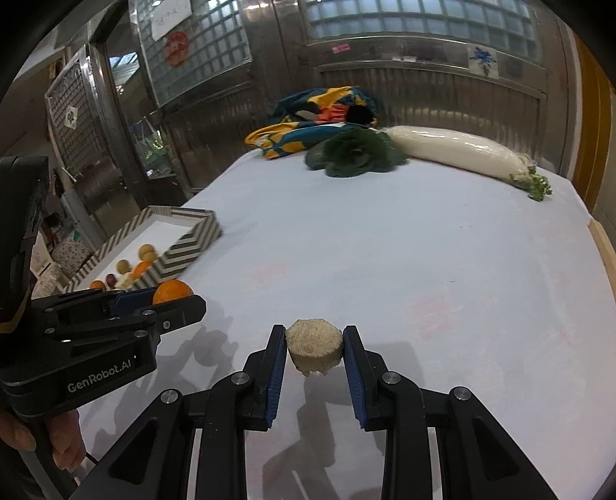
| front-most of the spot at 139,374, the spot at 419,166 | the spot at 139,374 |
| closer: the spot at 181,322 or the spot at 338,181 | the spot at 181,322 |
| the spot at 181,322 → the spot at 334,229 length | 189 millimeters |
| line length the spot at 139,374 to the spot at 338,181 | 352 millimeters |
